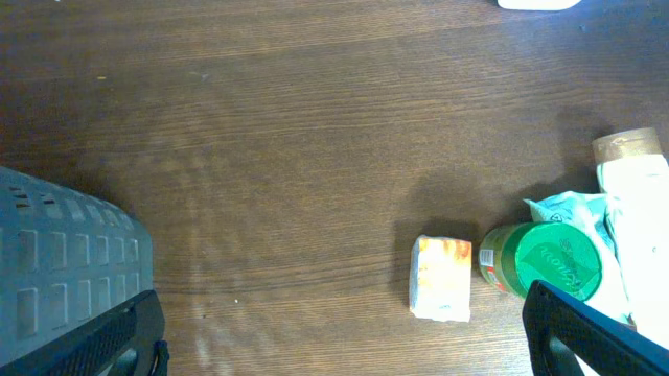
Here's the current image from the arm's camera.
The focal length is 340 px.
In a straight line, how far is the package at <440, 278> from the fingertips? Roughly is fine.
My estimate: 25 cm.
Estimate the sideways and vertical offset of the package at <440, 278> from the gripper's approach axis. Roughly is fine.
You'd move 10 cm to the right and 14 cm down.
